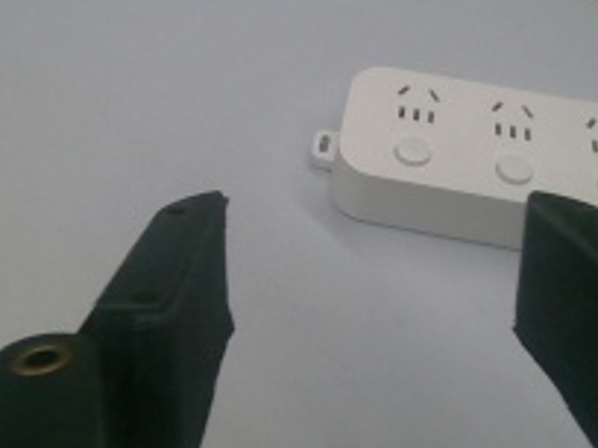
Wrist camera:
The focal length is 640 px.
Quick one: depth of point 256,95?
around 31.8 cm
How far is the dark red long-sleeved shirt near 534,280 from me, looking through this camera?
I don't see any dark red long-sleeved shirt in this image.
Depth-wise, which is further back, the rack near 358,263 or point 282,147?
I can't tell, because I don't see any rack.
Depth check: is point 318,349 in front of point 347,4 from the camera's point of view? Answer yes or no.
yes
